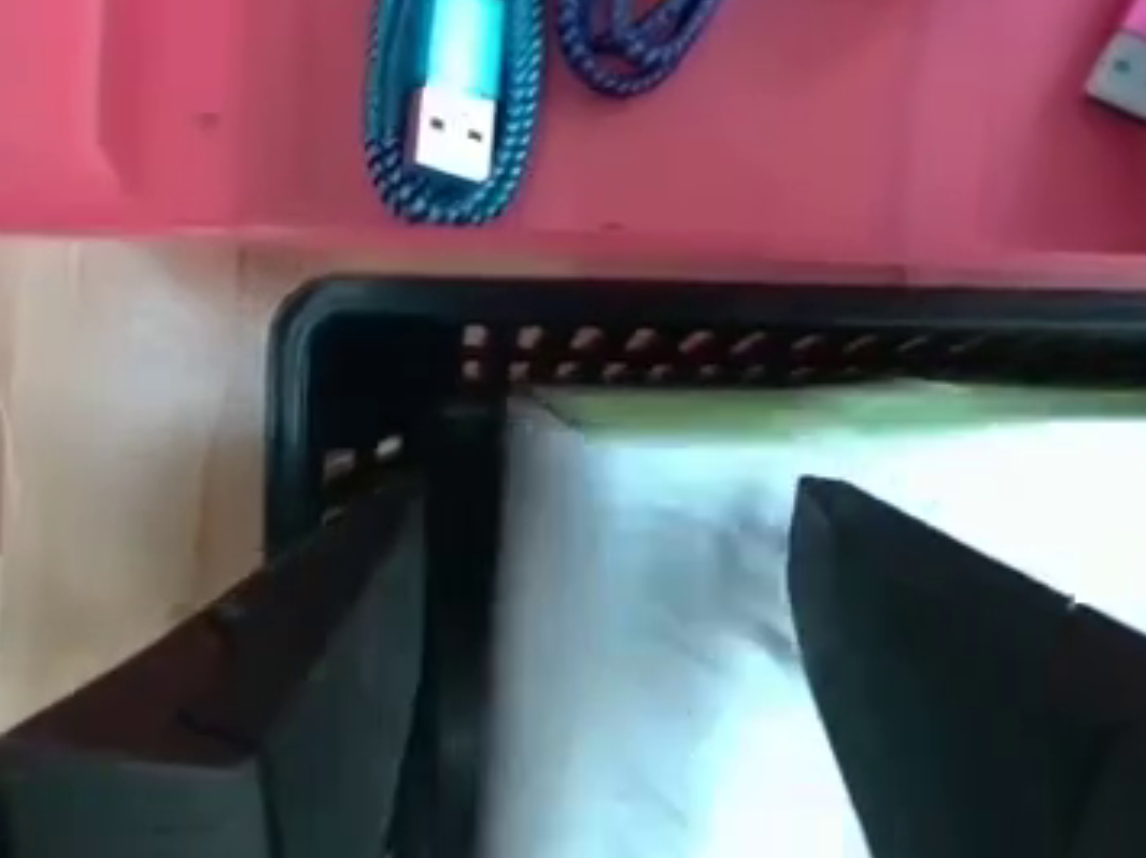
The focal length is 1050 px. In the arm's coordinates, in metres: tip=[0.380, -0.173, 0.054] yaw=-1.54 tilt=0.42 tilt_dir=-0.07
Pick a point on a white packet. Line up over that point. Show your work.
White packet: at (627, 582)
Going straight down, the gripper lands at: (630, 533)
Error right in the image ≈ 0.000 m
Error up in the image ≈ -0.005 m
Image right, in the arm's axes = (cos(yaw), sin(yaw)) = (cos(-1.54), sin(-1.54)) = (0.031, -1.000)
Image up, in the arm's axes = (-sin(yaw), cos(yaw)) = (1.000, 0.031)
Move = error right * image right + error up * image up = 0.000 * (0.031, -1.000) + (-0.005) * (1.000, 0.031) = (-0.005, 0.000) m
Goal = tip + move = (0.380, -0.173) + (-0.005, 0.000) = (0.375, -0.173) m
Length of the move = sqrt((-0.005)^2 + 0.000^2) = 0.005 m
Lined up to begin with (within 0.02 m)? 0.005 < 0.02, so yes
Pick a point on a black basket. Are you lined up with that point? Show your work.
Black basket: at (347, 356)
Going straight down, the gripper lands at: (630, 533)
Error right in the image ≈ -0.030 m
Error up in the image ≈ 0.019 m
Image right, in the arm's axes = (cos(yaw), sin(yaw)) = (cos(-1.54), sin(-1.54)) = (0.031, -1.000)
Image up, in the arm's axes = (-sin(yaw), cos(yaw)) = (1.000, 0.031)
Move = error right * image right + error up * image up = -0.030 * (0.031, -1.000) + 0.019 * (1.000, 0.031) = (0.018, 0.031) m
Goal = tip + move = (0.380, -0.173) + (0.018, 0.031) = (0.398, -0.142) m
Length of the move = sqrt(0.018^2 + 0.031^2) = 0.036 m
Lined up (within 0.02 m)? 0.036 >= 0.02, so no
